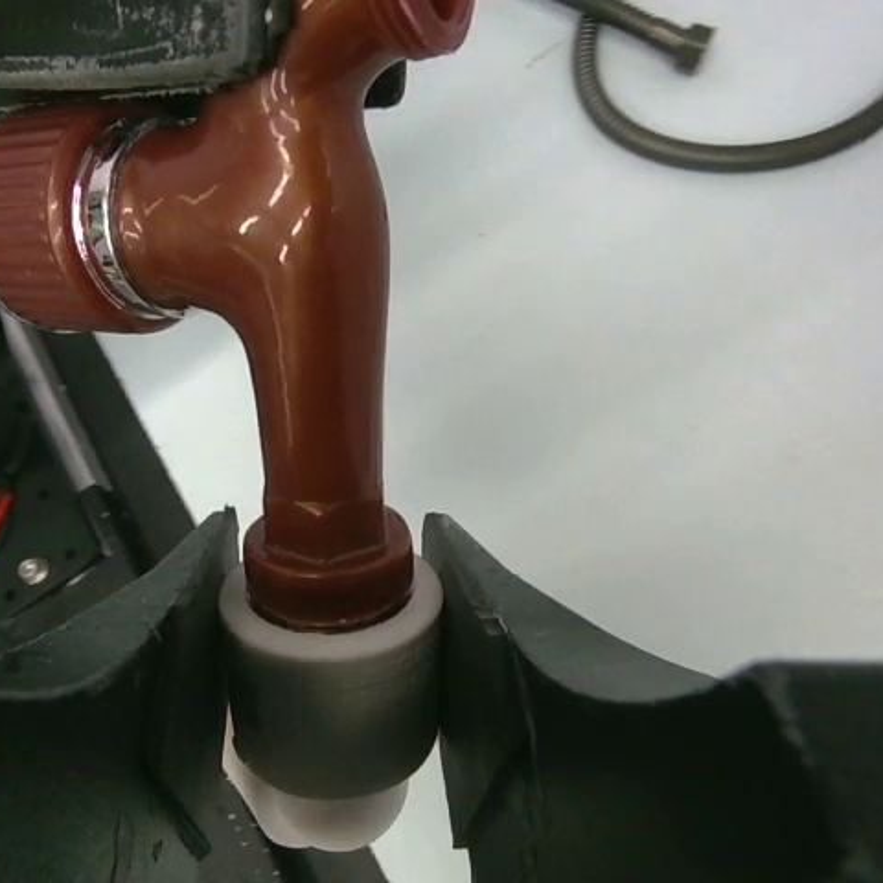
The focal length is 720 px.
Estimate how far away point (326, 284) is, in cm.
9.4
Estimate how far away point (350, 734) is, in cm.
10.6
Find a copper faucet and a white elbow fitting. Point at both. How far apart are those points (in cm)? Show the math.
Copper faucet: at (113, 219), depth ≈ 10.3 cm
White elbow fitting: at (333, 712), depth ≈ 10.5 cm
Gap across the image ≈ 7.8 cm
Depth gap = 10.5 − 10.3 = 0.2 cm
Distance = √(gap across the image² + depth gap²) = √(7.8² + 0.2²) = 7.8 cm
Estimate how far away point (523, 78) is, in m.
0.415
